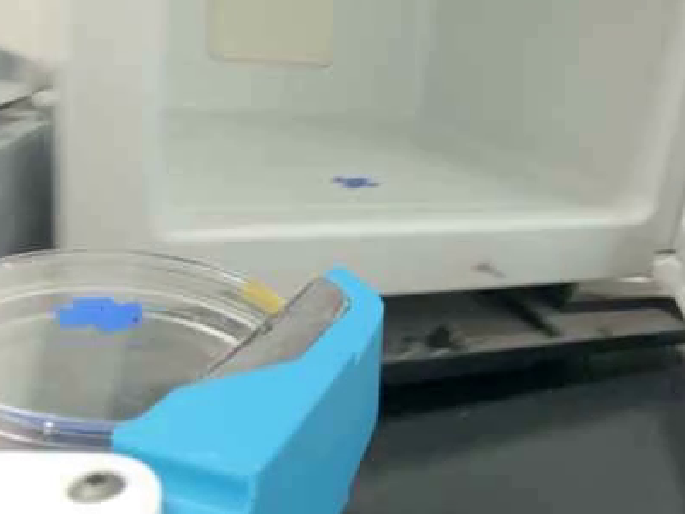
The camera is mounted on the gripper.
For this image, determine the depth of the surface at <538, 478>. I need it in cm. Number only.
30.6
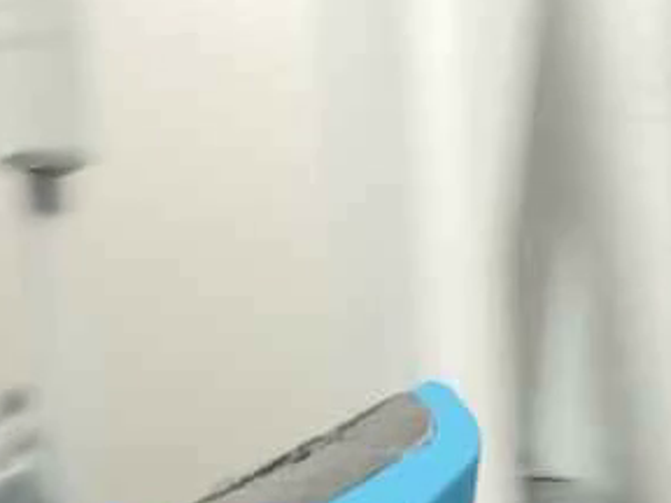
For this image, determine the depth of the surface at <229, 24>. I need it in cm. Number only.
107.5
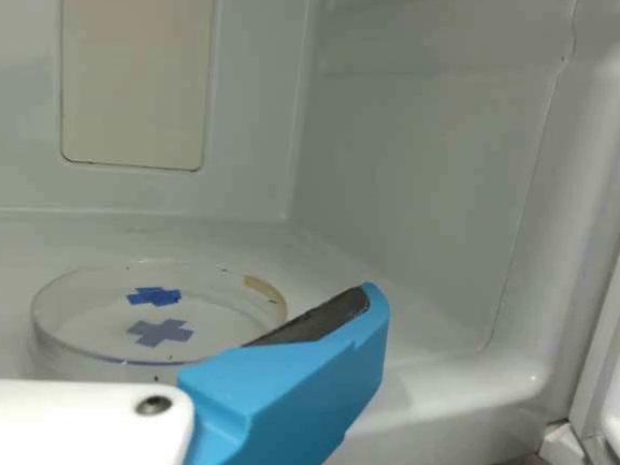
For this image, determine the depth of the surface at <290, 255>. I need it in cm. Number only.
34.6
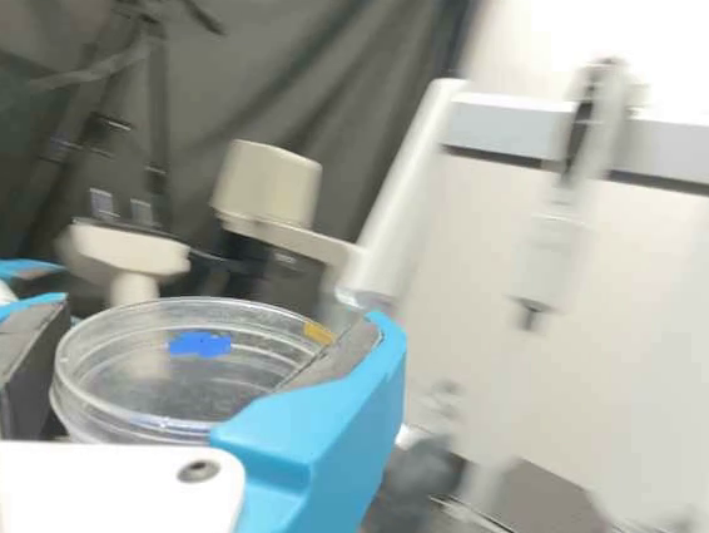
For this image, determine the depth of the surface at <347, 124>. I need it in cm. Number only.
119.0
